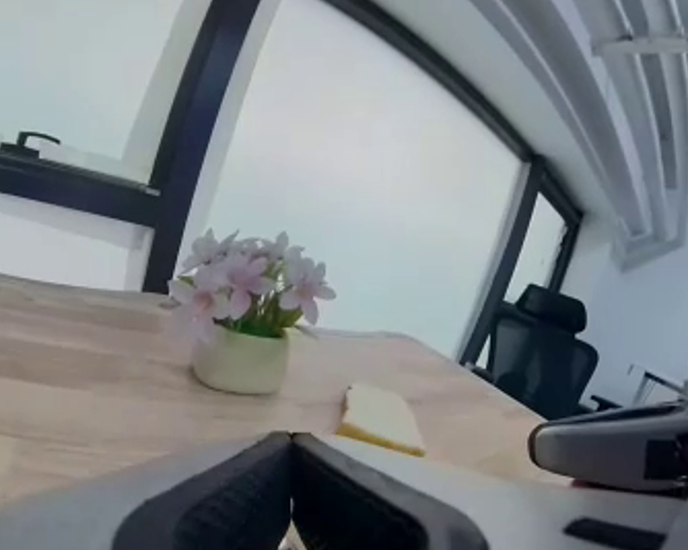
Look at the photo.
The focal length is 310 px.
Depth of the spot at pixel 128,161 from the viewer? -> 70.0 centimetres.
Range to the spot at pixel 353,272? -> 122.2 centimetres.
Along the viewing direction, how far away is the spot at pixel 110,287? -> 73.7 centimetres.
